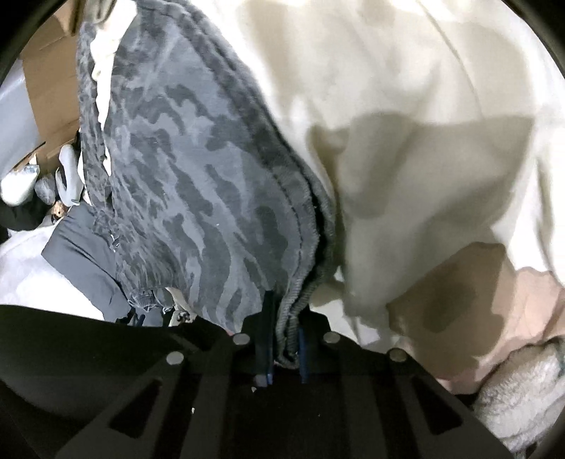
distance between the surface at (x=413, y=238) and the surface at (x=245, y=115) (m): 0.096
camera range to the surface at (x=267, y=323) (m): 0.093
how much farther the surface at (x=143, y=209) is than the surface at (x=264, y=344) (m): 0.225
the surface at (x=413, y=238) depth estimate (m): 0.079
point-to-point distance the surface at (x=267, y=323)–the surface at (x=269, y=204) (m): 0.061
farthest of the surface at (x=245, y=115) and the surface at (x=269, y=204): surface at (x=269, y=204)
